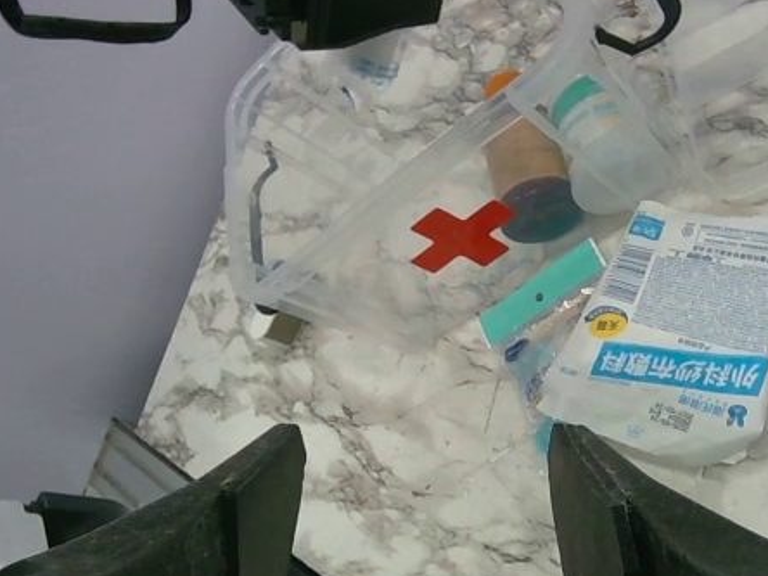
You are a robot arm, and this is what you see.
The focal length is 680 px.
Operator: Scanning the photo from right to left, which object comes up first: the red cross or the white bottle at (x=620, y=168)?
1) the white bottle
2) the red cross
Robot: 1)
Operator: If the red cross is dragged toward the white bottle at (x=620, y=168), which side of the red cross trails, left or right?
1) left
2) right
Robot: 1)
